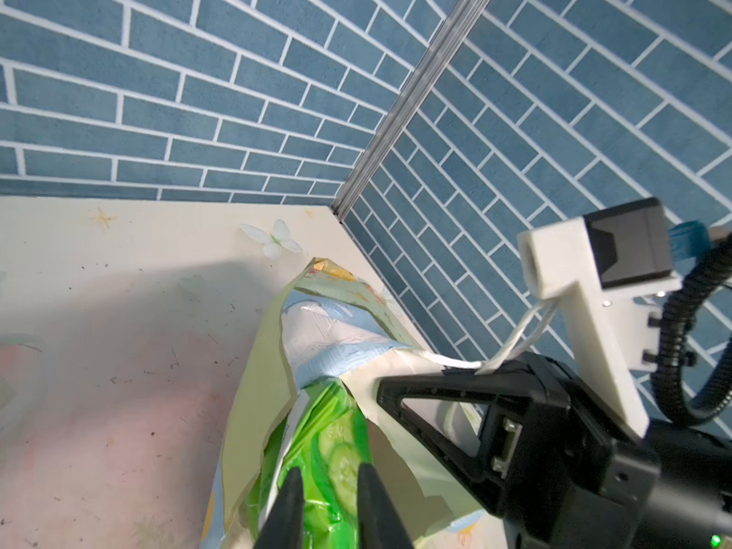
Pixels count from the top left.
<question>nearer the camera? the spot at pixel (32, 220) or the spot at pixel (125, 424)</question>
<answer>the spot at pixel (125, 424)</answer>
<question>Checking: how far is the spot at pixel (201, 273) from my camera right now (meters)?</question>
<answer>~0.407 metres</answer>
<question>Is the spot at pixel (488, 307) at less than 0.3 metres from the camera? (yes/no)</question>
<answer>no</answer>
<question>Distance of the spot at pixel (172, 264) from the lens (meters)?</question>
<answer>~0.388 metres</answer>
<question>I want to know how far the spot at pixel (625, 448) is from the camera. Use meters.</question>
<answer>~0.124 metres</answer>
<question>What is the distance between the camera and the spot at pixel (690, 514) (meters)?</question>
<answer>~0.124 metres</answer>
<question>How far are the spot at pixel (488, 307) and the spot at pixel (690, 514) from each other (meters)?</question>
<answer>~0.523 metres</answer>
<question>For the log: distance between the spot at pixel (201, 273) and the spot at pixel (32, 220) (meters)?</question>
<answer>~0.184 metres</answer>
